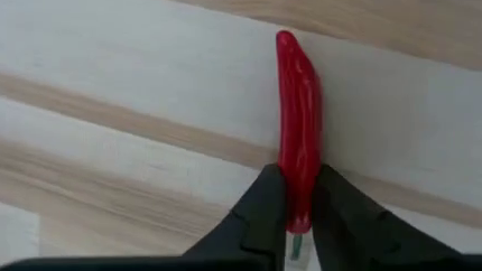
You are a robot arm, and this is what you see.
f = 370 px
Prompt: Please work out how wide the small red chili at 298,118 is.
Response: 1.1 centimeters

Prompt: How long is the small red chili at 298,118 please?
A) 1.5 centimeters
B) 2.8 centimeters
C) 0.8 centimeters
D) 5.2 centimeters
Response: D)

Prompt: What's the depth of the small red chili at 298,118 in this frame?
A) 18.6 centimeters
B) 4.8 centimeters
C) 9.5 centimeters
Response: C)

